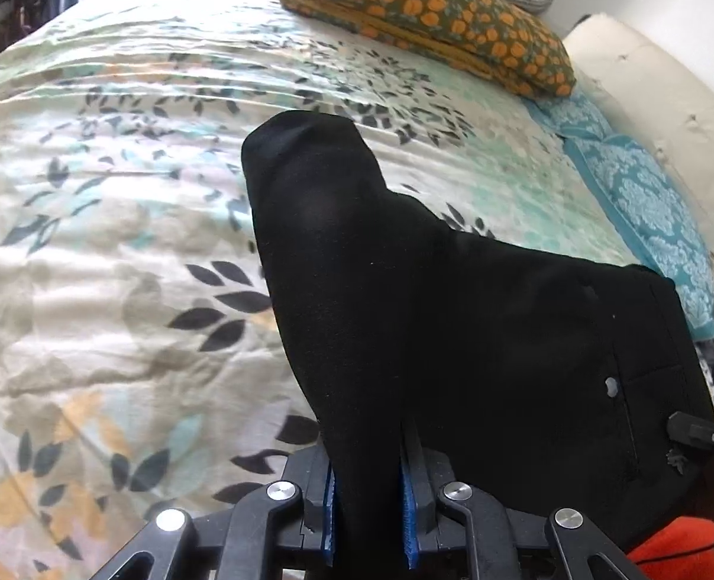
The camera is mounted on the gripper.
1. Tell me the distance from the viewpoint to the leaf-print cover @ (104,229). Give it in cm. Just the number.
25.6
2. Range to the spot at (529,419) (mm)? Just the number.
157
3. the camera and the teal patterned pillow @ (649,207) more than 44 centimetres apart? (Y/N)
Y
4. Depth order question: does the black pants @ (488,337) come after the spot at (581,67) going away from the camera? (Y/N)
N
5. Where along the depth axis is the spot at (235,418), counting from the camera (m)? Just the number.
0.213
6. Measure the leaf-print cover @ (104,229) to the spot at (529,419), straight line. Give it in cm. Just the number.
33.8
